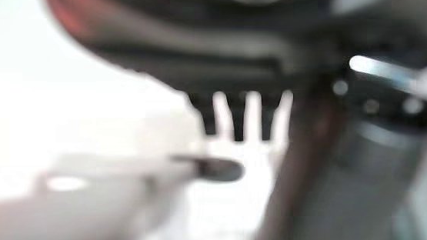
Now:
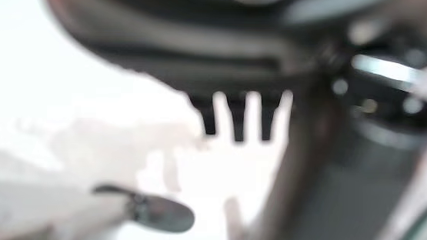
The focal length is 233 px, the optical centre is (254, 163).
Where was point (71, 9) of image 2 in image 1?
on the gripper
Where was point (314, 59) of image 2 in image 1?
on the gripper
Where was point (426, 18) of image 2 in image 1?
on the gripper
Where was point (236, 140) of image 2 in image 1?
on the gripper
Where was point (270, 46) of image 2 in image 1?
on the gripper
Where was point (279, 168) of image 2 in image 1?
on the gripper
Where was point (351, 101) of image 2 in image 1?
on the gripper
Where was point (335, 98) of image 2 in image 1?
on the gripper
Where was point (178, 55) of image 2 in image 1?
on the gripper
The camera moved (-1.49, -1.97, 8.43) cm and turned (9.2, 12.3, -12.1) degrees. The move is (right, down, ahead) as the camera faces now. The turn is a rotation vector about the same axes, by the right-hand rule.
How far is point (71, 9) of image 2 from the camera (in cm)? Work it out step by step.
In image 1: it moves with the camera, so can't triangulate
Depth by eye ≈ 4.4 cm
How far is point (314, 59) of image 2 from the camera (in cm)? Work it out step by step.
In image 1: it moves with the camera, so can't triangulate
Depth by eye ≈ 5.0 cm
